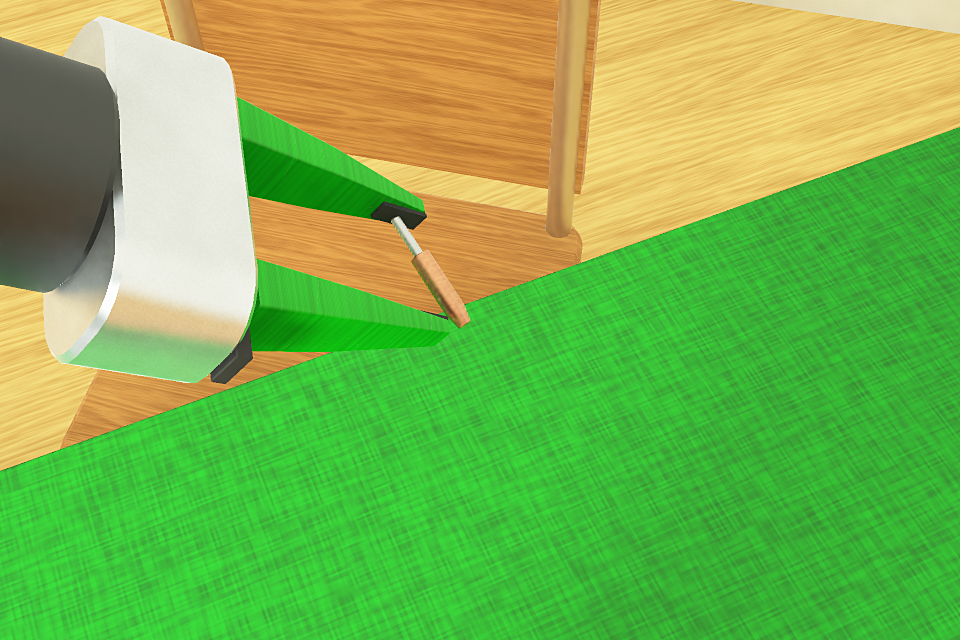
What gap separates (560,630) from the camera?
60.4 centimetres

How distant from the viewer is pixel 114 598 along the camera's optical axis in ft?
2.020

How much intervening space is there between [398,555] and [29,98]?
1.166ft

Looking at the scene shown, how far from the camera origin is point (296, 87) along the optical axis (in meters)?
1.206

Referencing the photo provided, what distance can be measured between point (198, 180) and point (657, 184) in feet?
5.301

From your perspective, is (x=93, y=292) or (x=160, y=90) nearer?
(x=93, y=292)

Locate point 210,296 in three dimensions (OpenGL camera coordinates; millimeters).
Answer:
(-80, 7, -358)

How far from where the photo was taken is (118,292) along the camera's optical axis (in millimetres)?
341

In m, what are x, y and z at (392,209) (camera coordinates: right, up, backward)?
(-0.034, 0.043, -0.465)

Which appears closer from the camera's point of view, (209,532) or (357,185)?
(357,185)

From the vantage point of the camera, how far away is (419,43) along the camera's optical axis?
1.120 m

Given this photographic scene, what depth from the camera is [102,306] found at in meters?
0.343

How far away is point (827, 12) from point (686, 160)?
0.457 m

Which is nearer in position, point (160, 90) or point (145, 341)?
point (145, 341)

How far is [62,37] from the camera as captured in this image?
2.147 meters

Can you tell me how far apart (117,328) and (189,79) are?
93mm

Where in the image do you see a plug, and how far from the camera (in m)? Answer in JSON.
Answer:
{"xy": [433, 277], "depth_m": 0.462}

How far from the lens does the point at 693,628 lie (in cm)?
60.4
